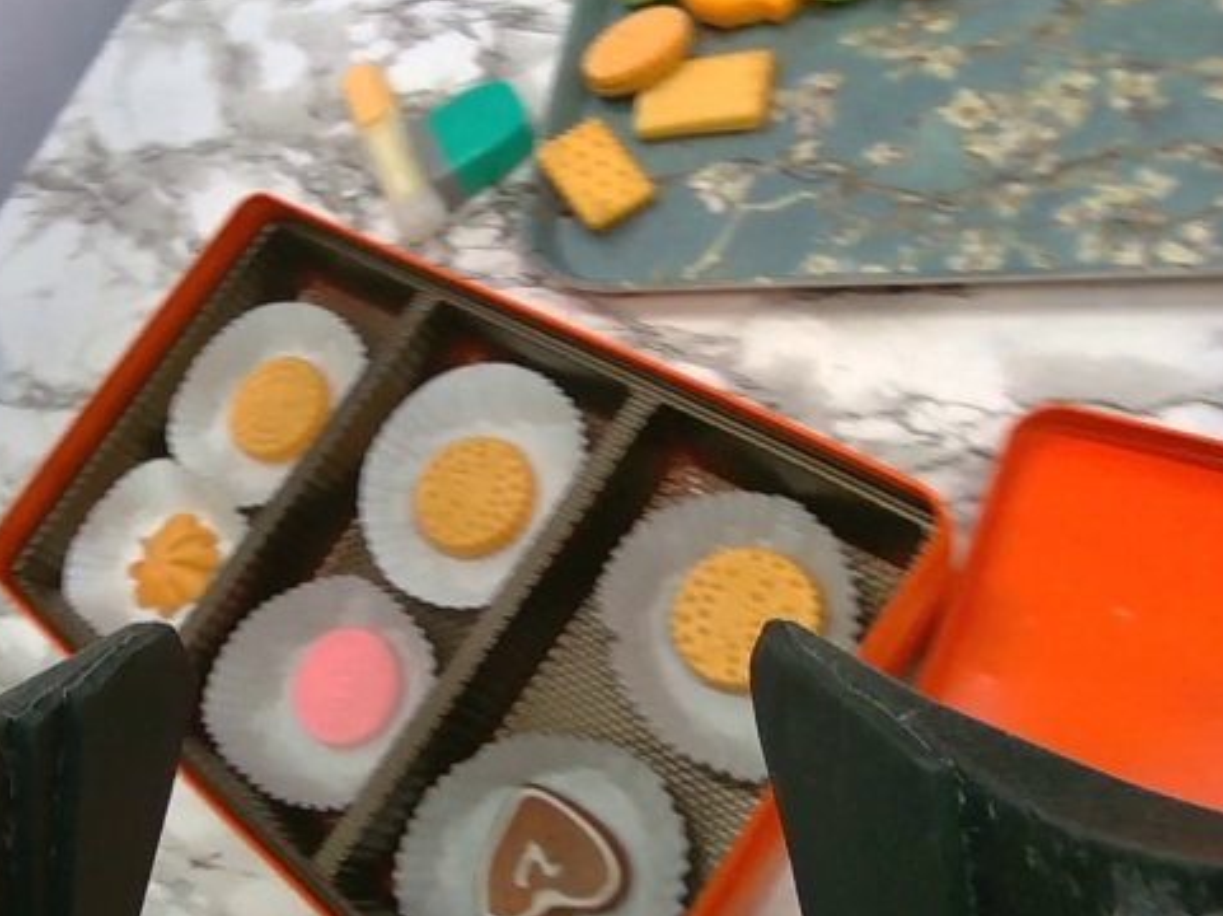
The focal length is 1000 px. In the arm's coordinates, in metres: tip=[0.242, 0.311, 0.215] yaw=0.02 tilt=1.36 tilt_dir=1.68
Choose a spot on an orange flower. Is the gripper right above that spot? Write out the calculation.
Orange flower: pixel (179, 561)
Where the gripper would land: (725, 841)
Error right in the picture ≈ -0.214 m
Error up in the picture ≈ 0.127 m
Picture right, in the arm's axes = (cos(yaw), sin(yaw)) = (cos(0.02), sin(0.02)) = (1.000, 0.020)
Picture up, in the arm's axes = (-sin(yaw), cos(yaw)) = (-0.020, 1.000)
Move = error right × picture right + error up × picture up = -0.214 × (1.000, 0.020) + 0.127 × (-0.020, 1.000) = (-0.217, 0.123) m
New position = tip + move = (0.242, 0.311) + (-0.217, 0.123) = (0.025, 0.434) m
Length of the move = √((-0.217)² + 0.123²) = 0.249 m
Lined up (within 0.02 m)? 0.249 ≥ 0.02, so no
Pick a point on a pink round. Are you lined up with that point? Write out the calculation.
Pink round: pixel (352, 685)
Where the gripper would land: (725, 841)
Error right in the picture ≈ -0.130 m
Error up in the picture ≈ 0.064 m
Picture right, in the arm's axes = (cos(yaw), sin(yaw)) = (cos(0.02), sin(0.02)) = (1.000, 0.020)
Picture up, in the arm's axes = (-sin(yaw), cos(yaw)) = (-0.020, 1.000)
Move = error right × picture right + error up × picture up = -0.130 × (1.000, 0.020) + 0.064 × (-0.020, 1.000) = (-0.131, 0.061) m
New position = tip + move = (0.242, 0.311) + (-0.131, 0.061) = (0.111, 0.372) m
Length of the move = √((-0.131)² + 0.061²) = 0.145 m
Lined up (within 0.02 m)? 0.145 ≥ 0.02, so no
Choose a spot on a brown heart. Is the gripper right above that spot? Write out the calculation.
Brown heart: pixel (547, 866)
Where the gripper would land: (725, 841)
Error right in the picture ≈ -0.055 m
Error up in the picture ≈ -0.005 m
Picture right, in the arm's axes = (cos(yaw), sin(yaw)) = (cos(0.02), sin(0.02)) = (1.000, 0.020)
Picture up, in the arm's axes = (-sin(yaw), cos(yaw)) = (-0.020, 1.000)
Move = error right × picture right + error up × picture up = -0.055 × (1.000, 0.020) + (-0.005) × (-0.020, 1.000) = (-0.055, -0.006) m
New position = tip + move = (0.242, 0.311) + (-0.055, -0.006) = (0.187, 0.305) m
Length of the move = √((-0.055)² + (-0.006)²) = 0.055 m
Lined up (within 0.02 m)? 0.055 ≥ 0.02, so no
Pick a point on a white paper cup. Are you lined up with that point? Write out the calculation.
White paper cup: pixel (214, 390)
Where the gripper would land: (725, 841)
Error right in the picture ≈ -0.202 m
Error up in the picture ≈ 0.206 m
Picture right, in the arm's axes = (cos(yaw), sin(yaw)) = (cos(0.02), sin(0.02)) = (1.000, 0.020)
Picture up, in the arm's axes = (-sin(yaw), cos(yaw)) = (-0.020, 1.000)
Move = error right × picture right + error up × picture up = -0.202 × (1.000, 0.020) + 0.206 × (-0.020, 1.000) = (-0.206, 0.202) m
New position = tip + move = (0.242, 0.311) + (-0.206, 0.202) = (0.036, 0.513) m
Length of the move = √((-0.206)² + 0.202²) = 0.289 m
Lined up (within 0.02 m)? 0.289 ≥ 0.02, so no
